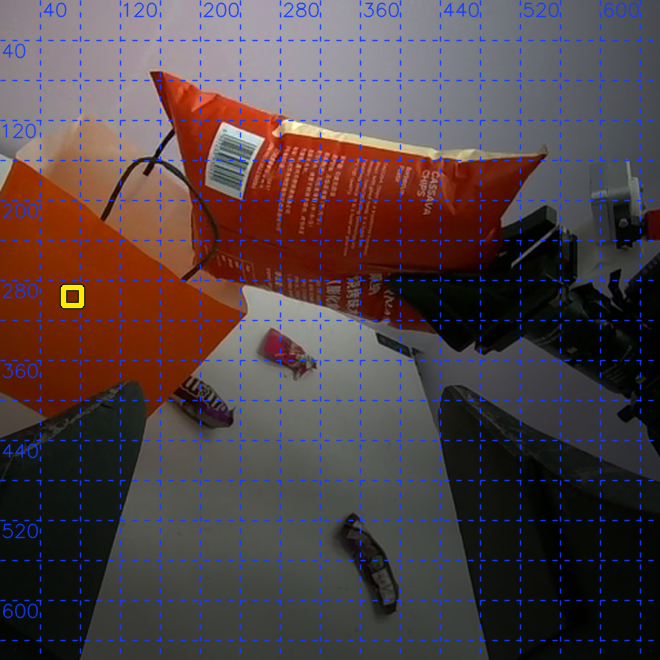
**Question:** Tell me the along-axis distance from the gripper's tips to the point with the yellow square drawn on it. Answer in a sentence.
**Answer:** Along the tool axis, the point with the yellow square drawn on it sits beyond the tool tip by 23.4 centimeters.

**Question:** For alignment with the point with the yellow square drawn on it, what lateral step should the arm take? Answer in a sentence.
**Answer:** The lateral move that lines the hand up with the point with the yellow square drawn on it is 19.9 centimeters to the left.

